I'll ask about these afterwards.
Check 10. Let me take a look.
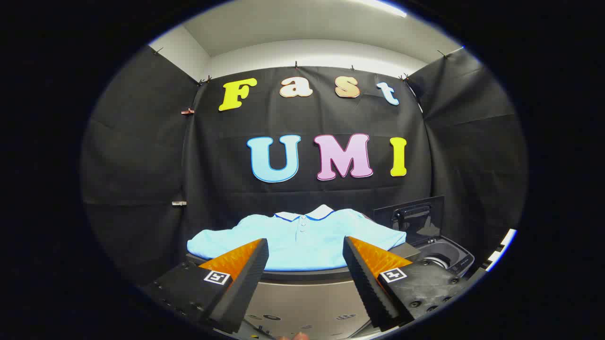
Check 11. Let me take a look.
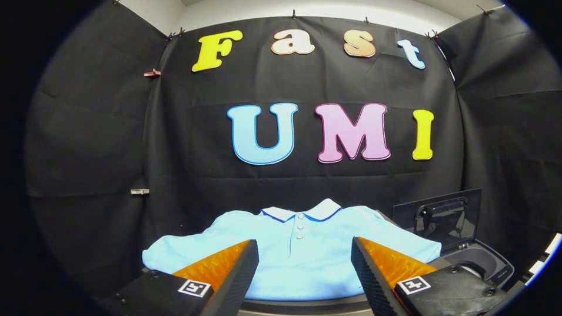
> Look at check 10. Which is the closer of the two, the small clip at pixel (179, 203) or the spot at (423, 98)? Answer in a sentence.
In the comparison between the small clip at pixel (179, 203) and the spot at (423, 98), the closer to the camera is the small clip at pixel (179, 203).
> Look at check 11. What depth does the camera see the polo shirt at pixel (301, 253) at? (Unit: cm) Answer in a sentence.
The distance between the lens and the polo shirt at pixel (301, 253) is 22.3 centimeters.
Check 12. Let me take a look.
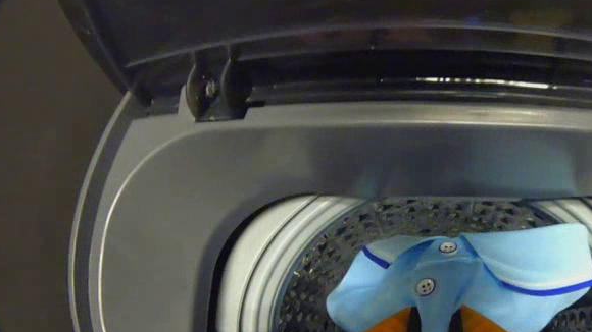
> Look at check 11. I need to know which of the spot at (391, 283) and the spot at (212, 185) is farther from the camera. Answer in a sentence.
Between the spot at (212, 185) and the spot at (391, 283), the one that lies farther from the camera is the spot at (212, 185).
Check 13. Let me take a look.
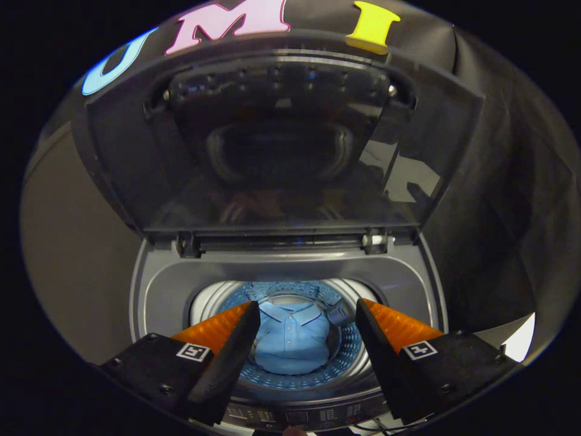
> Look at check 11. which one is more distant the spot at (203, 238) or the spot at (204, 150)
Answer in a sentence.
Of the spot at (203, 238) and the spot at (204, 150), the more distant from the viewpoint is the spot at (204, 150).
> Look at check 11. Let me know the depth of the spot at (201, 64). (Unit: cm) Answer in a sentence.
The camera sees the spot at (201, 64) at a depth of 84.8 centimeters.
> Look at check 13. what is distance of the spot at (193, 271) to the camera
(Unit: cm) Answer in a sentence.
From where the picture was taken, the spot at (193, 271) is about 22.6 centimeters away.
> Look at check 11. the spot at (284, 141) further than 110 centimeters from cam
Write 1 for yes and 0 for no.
0
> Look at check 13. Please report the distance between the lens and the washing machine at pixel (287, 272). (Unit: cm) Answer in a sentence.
Seen from the camera, the washing machine at pixel (287, 272) lies at a depth of 23.8 centimeters.
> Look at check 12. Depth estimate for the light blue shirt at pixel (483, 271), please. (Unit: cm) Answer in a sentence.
The z-distance from the camera to the light blue shirt at pixel (483, 271) is 13.3 centimeters.
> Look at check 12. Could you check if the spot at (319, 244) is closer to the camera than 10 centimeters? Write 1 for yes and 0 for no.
0
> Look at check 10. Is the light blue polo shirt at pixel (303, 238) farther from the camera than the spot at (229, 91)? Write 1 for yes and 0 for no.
0
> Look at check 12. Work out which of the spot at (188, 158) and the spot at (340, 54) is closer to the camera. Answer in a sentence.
The nearer to the camera, of the spot at (188, 158) and the spot at (340, 54), is the spot at (340, 54).
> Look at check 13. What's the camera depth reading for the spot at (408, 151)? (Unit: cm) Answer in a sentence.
Along the camera's viewing axis, the spot at (408, 151) is 14.7 centimeters out.
